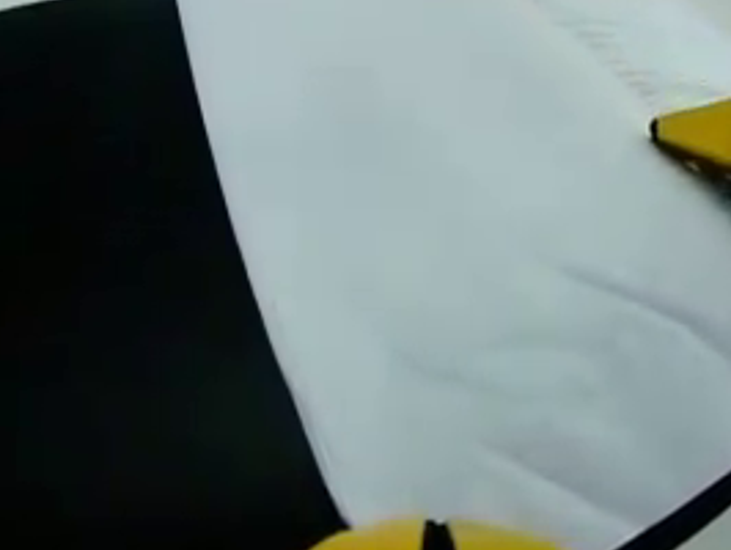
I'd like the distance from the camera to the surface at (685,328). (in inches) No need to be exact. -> 6
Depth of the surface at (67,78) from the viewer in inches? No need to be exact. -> 8
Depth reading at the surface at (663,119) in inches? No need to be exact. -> 8
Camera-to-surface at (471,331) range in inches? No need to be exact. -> 6
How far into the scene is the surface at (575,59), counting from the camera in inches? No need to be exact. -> 10
